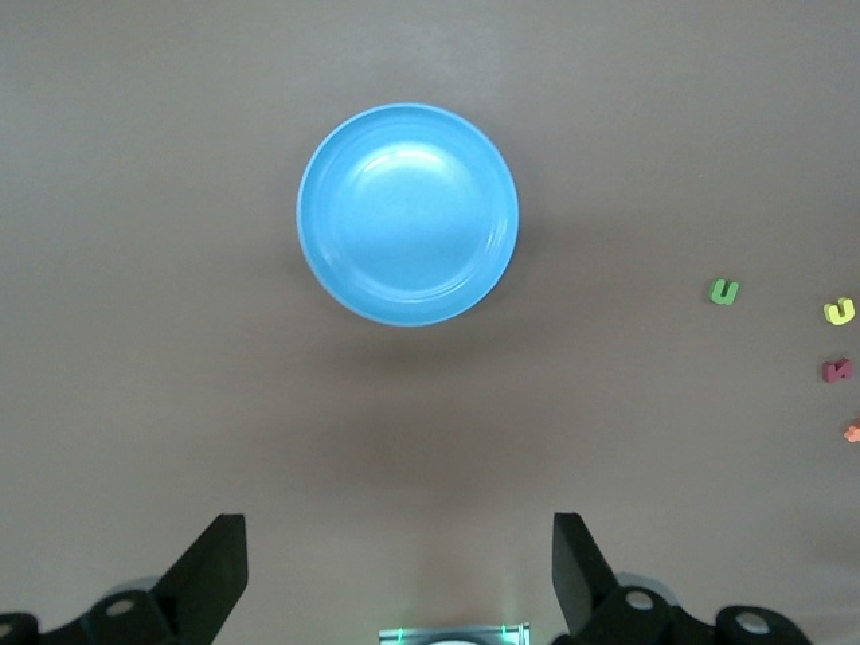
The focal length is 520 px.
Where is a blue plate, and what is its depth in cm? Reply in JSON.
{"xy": [409, 217], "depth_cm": 47.9}
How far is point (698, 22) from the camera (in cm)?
43.2
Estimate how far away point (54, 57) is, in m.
0.437
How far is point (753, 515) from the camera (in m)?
0.599
